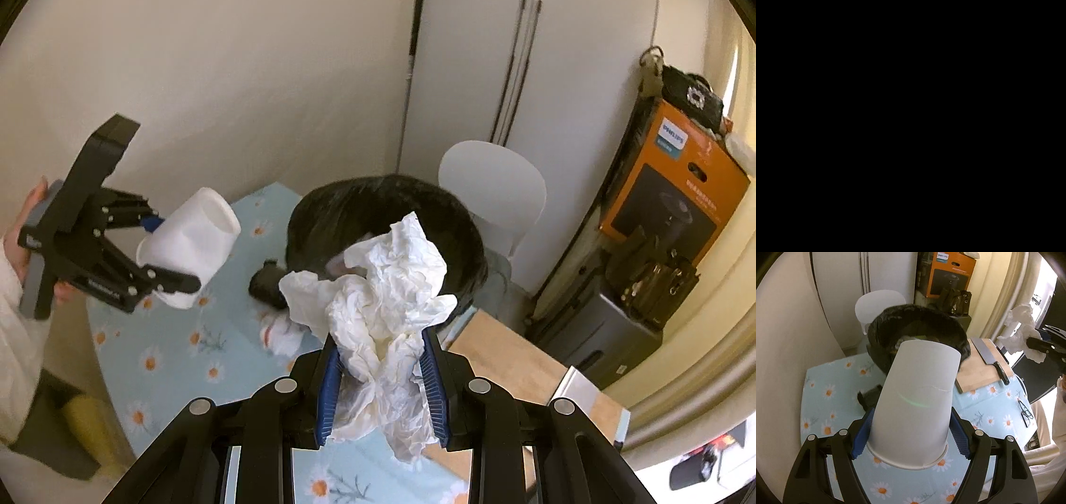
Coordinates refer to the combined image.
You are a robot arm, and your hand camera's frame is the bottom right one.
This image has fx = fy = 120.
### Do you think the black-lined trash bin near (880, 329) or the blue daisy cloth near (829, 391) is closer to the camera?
the black-lined trash bin

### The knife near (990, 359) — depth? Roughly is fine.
approximately 0.45 meters

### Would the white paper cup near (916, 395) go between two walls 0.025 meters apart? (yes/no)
no

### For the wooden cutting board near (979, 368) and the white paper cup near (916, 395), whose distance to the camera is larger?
the wooden cutting board

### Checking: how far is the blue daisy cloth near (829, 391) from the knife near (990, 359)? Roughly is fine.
approximately 0.67 meters

